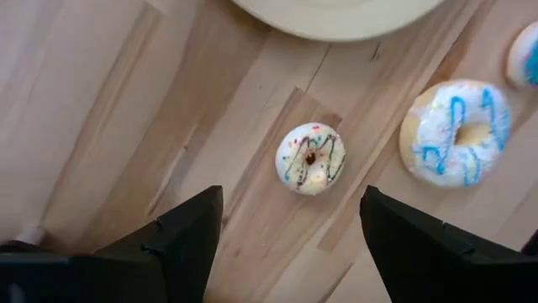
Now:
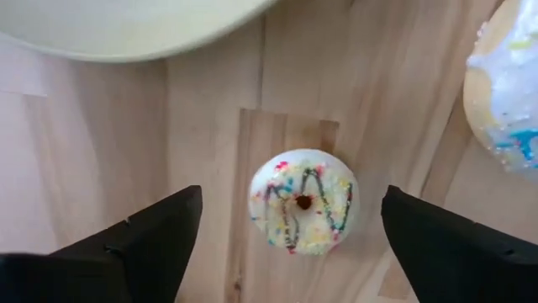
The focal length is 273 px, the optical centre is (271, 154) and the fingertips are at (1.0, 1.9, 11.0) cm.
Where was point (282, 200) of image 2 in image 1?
[308, 150]
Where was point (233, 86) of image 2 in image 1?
[298, 71]
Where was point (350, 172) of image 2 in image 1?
[344, 147]
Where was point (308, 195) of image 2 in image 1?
[321, 152]
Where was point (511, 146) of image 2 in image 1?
[419, 153]
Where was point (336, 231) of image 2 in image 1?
[329, 179]
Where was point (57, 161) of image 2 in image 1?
[138, 65]
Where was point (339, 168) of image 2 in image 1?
[342, 141]
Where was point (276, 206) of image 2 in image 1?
[303, 153]
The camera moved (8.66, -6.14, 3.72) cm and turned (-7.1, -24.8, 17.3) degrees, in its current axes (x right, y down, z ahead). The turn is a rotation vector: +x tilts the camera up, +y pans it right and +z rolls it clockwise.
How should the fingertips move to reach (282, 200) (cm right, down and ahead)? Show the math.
Match in image 1: (308, 150)
Lens distortion: small
With the camera's turn undone = (308, 150) rotated by (7.1, 24.8, -17.3) degrees = (435, 79)
Disparity in x = 435 - 282 = 153 px
Pixels from centre = 435 - 271 = 164 px
Depth = (focal length · move right - pixels from centre · move ahead) / disparity = (273 · 8.66 - 164 · 3.72) / 153 = (2364.18 - 610.08) / 153 = 1754.1 / 153 = 11.5 cm
Right of the camera = (x - centre x) · depth / focal length = (282 - 271) · 11.5 / 273 = 0.5 cm
Down from the camera = (y - centre y) · depth / focal length = (200 - 154) · 11.5 / 273 = 1.9 cm
Offset = (right, down, depth) - fingertips = (0.5, 1.9, 11.5) - (1.0, 1.9, 11.0) = (-0.5, 0.0, 0.5) cm
Between the fingers? yes
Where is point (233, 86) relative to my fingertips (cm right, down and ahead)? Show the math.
Match in image 1: (298, 71)
Lens distortion: small
With the camera's turn undone = (298, 71) rotated by (7.1, 24.8, -17.3) degrees = (395, -7)
Disparity in x = 395 - 233 = 162 px
Pixels from centre = 395 - 271 = 124 px
Depth = (focal length · move right - pixels from centre · move ahead) / disparity = (273 · 8.66 - 124 · 3.72) / 162 = (2364.18 - 461.28) / 162 = 1902.9 / 162 = 11.7 cm
Right of the camera = (x - centre x) · depth / focal length = (233 - 271) · 11.7 / 273 = -1.6 cm
Down from the camera = (y - centre y) · depth / focal length = (86 - 154) · 11.7 / 273 = -2.9 cm
Offset = (right, down, depth) - fingertips = (-1.6, -2.9, 11.7) - (1.0, 1.9, 11.0) = (-2.6, -4.8, 0.7) cm
Between the fingers? no
